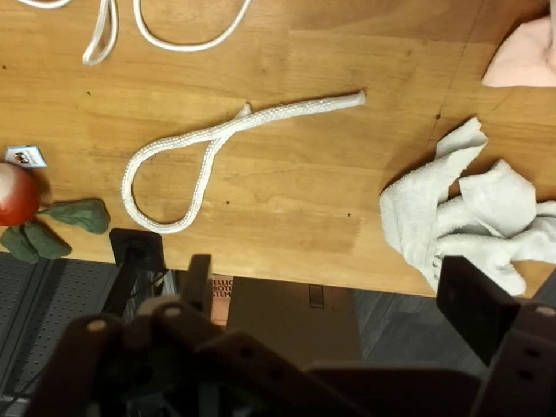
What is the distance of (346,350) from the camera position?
106.6 centimetres

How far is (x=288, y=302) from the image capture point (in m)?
1.137

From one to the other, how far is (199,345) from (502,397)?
0.060 meters

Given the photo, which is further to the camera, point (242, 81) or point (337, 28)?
point (242, 81)

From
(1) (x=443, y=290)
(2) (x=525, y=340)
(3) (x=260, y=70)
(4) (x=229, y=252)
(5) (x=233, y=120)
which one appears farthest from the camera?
(4) (x=229, y=252)

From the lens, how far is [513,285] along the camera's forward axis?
1.918 feet

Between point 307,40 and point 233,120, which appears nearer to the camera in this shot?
point 307,40

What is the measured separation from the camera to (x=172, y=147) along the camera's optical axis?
501 millimetres

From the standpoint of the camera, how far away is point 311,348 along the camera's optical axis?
1047mm

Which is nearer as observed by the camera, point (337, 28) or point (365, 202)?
point (337, 28)

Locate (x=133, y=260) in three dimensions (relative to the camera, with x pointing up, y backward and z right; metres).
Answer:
(-0.075, -0.603, -0.210)

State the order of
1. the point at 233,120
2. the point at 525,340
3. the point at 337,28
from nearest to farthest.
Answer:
the point at 525,340 < the point at 337,28 < the point at 233,120

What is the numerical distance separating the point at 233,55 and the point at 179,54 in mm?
56

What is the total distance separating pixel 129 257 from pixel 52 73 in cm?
27.0

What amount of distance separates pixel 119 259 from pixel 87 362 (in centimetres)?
57.2

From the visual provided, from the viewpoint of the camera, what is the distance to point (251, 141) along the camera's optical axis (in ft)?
1.646

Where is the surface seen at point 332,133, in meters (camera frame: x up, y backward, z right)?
(0.086, -0.493, 0.061)

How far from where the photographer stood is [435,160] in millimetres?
501

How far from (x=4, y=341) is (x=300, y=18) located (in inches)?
41.51

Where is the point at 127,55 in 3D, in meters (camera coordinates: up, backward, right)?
(0.161, -0.437, -0.159)

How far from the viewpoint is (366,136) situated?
0.494 meters

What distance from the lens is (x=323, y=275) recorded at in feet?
2.155

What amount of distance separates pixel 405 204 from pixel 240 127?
219mm
